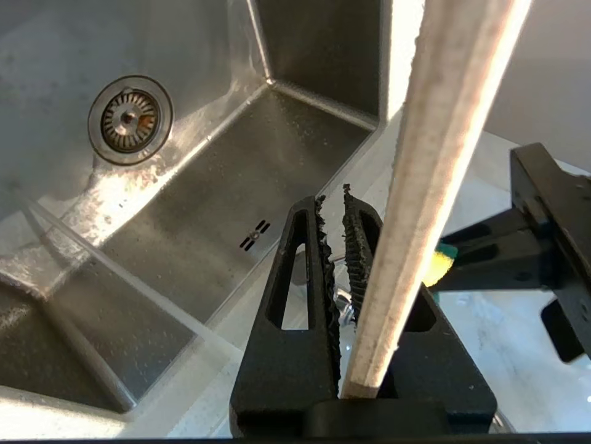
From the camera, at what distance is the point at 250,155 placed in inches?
23.46

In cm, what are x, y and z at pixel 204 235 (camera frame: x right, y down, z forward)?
(-12.4, 1.8, 53.8)

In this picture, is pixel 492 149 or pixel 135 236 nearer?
pixel 135 236

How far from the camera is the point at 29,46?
37.6cm

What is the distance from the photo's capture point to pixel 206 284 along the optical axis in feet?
1.66

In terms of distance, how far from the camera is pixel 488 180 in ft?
2.16

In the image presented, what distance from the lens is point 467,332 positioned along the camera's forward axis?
531 mm

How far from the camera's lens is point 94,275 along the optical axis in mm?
523

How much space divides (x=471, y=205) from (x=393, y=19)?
0.32 m

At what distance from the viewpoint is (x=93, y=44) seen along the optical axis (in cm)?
42.1

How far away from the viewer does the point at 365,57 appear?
0.52m

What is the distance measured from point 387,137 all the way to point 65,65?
43.5 cm

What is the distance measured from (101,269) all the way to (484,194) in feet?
1.93

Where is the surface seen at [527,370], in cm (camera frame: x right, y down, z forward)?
(29.7, 19.0, 50.0)

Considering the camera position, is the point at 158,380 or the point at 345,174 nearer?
the point at 158,380

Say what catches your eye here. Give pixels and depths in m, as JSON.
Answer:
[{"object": "stainless sink", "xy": [197, 184], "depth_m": 0.578}]

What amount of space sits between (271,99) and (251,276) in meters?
0.30

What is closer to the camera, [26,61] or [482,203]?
[26,61]
